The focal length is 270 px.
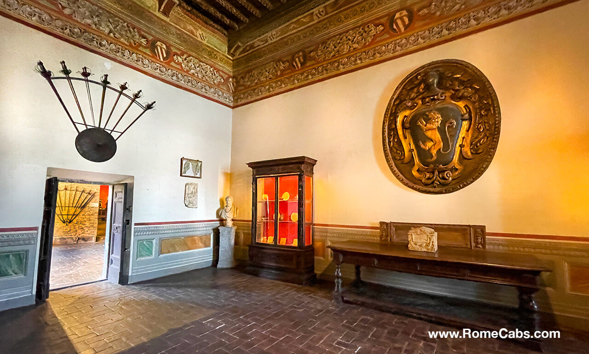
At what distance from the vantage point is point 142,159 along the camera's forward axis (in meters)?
5.43

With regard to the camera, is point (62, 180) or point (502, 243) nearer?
point (502, 243)

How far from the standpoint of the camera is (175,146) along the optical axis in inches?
235

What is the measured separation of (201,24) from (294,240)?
18.3 ft

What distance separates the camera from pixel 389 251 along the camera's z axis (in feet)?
12.7

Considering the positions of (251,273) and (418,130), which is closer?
(418,130)

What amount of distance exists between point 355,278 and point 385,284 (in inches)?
21.4

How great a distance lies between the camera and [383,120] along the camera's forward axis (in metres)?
4.96

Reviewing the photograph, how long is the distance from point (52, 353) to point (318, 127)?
5.13m

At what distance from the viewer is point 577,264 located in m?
3.47

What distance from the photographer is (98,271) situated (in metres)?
5.92

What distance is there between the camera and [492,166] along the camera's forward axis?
13.3ft

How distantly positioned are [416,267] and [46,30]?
22.3ft

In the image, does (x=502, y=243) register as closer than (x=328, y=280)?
Yes

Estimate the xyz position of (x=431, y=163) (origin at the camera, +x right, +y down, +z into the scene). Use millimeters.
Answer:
(2285, -230, 4480)

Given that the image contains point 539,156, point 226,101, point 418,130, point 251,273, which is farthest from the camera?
point 226,101

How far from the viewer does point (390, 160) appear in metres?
4.81

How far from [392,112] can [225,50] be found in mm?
4828

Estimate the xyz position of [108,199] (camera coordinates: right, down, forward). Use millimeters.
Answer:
(-3910, 475, 5652)

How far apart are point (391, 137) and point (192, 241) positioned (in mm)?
4878

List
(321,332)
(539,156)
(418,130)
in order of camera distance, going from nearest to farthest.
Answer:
(321,332) → (539,156) → (418,130)

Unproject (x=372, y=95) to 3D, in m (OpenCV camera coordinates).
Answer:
(1.50, -1.57, 5.17)

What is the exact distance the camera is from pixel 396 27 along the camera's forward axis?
197 inches
